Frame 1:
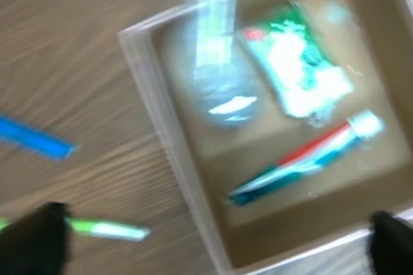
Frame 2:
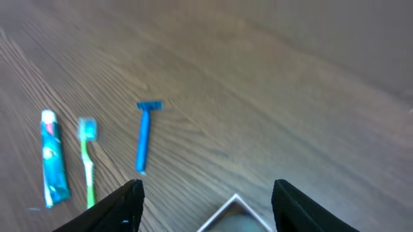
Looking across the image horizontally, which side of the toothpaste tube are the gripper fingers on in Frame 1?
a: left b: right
a
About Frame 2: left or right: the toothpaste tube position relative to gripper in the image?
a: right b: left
b
